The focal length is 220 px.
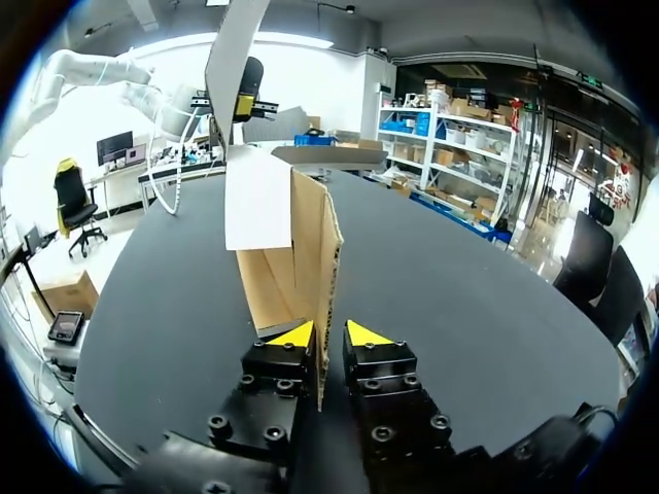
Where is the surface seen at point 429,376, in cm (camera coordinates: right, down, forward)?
(8.1, 10.6, 14.3)

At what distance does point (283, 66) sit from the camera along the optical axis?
96.40 inches

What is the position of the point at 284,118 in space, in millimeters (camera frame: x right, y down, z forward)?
(-687, -1880, 2725)

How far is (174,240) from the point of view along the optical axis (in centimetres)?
29.2

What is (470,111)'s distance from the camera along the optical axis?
174.1 centimetres

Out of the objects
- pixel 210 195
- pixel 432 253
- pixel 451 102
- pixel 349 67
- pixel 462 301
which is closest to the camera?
pixel 462 301

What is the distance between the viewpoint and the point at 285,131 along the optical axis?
272.5cm

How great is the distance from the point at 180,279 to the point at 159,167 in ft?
5.179

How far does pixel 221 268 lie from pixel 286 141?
2.887 m

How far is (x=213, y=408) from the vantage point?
104mm

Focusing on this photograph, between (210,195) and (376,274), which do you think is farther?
(210,195)

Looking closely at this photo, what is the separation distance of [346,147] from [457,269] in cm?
199.8

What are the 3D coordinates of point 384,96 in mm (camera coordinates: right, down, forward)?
(930, -2663, 3066)

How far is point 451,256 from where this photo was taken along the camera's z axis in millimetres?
319

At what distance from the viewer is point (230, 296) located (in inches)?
8.13

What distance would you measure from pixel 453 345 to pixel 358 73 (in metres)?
4.182

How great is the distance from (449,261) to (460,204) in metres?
2.454

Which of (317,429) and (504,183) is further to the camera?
(504,183)

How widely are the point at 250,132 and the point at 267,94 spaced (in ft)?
2.491

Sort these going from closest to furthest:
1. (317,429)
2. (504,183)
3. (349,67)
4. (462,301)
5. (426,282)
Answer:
(317,429), (462,301), (426,282), (504,183), (349,67)

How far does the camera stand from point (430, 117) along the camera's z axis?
2311mm

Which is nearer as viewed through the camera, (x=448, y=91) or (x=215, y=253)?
(x=215, y=253)

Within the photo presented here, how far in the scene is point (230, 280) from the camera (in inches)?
9.07
